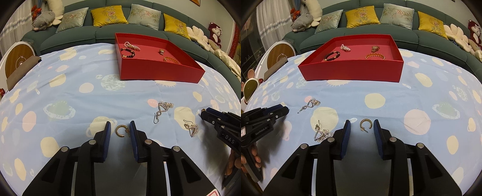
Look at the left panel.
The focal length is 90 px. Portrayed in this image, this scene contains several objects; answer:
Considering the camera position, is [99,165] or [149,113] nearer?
[99,165]

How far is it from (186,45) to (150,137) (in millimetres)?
1127

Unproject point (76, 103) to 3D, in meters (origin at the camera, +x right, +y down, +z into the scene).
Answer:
(-0.075, 0.005, 0.146)

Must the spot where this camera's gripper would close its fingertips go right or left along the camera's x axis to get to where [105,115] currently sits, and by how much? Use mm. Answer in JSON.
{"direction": "left", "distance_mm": 24}

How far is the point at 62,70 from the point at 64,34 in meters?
0.87

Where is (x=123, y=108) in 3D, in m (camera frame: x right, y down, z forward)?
(0.004, 0.011, 0.147)

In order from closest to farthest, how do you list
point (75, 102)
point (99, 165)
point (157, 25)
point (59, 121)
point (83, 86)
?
point (99, 165), point (59, 121), point (75, 102), point (83, 86), point (157, 25)

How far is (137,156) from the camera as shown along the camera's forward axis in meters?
0.07

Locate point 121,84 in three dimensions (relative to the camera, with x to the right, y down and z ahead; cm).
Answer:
(0.0, -3.3, 18.1)

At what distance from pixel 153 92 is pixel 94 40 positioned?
82.1 cm

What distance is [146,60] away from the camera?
0.499ft

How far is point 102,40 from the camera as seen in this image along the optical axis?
2.306 ft

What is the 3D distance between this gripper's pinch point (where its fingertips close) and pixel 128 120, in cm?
1.4

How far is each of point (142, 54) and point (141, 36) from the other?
0.11 metres

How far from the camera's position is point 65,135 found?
0.11 metres

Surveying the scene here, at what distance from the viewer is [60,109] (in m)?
0.14

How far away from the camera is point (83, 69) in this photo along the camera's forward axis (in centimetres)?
20.7

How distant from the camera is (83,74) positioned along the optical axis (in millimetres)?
196

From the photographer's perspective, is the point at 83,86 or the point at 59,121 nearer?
the point at 59,121

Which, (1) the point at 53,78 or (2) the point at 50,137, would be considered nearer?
(2) the point at 50,137

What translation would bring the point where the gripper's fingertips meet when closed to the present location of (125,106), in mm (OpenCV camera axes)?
(8, -27, 19)

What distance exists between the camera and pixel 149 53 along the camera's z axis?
0.941ft

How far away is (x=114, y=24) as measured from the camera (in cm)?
79.9

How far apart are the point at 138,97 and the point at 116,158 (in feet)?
0.35

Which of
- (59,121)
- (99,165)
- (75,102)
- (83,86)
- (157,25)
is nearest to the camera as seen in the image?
(99,165)

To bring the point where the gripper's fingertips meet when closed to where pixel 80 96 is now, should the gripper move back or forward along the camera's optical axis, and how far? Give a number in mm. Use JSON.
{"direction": "forward", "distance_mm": 26}

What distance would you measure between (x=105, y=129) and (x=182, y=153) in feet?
0.28
